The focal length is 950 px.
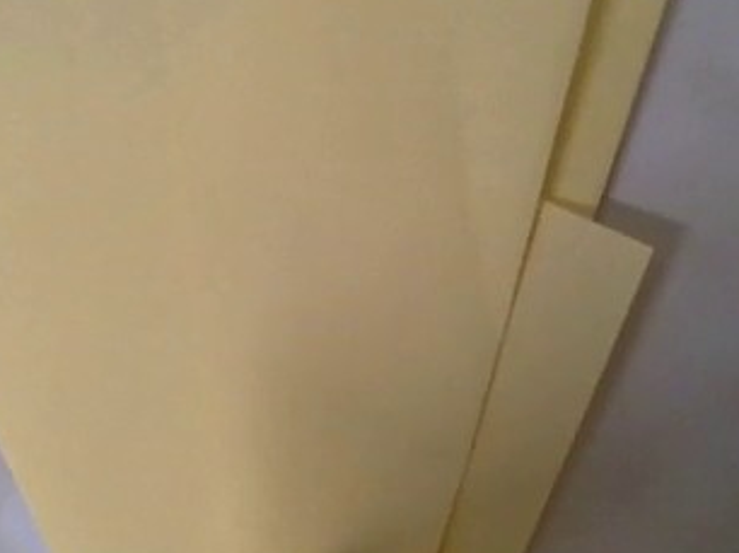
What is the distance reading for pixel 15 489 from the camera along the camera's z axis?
11.3 centimetres

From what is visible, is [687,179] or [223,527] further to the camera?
[223,527]

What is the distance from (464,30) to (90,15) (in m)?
0.040

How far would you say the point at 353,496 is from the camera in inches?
3.42

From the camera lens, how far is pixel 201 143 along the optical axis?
0.089 metres

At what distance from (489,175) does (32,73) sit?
0.051m

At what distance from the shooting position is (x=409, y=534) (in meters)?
0.086

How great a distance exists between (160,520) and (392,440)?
0.098 ft

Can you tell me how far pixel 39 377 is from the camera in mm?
105

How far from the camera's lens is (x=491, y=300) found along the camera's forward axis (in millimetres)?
79

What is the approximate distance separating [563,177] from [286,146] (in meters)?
0.025

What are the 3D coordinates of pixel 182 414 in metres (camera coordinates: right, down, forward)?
(-0.019, 0.014, 0.095)

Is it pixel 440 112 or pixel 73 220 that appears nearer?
pixel 440 112

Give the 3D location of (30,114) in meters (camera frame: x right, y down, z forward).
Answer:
(-0.036, -0.017, 0.099)

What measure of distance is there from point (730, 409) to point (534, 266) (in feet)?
0.060

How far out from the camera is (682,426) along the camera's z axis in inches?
2.98

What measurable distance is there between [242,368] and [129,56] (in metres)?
0.032

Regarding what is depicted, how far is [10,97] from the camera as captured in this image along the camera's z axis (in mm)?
100

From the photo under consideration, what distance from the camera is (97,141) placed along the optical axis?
95 mm

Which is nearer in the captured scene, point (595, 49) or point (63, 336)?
point (595, 49)

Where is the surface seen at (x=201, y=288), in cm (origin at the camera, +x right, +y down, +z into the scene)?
(-1.6, 0.1, 9.1)
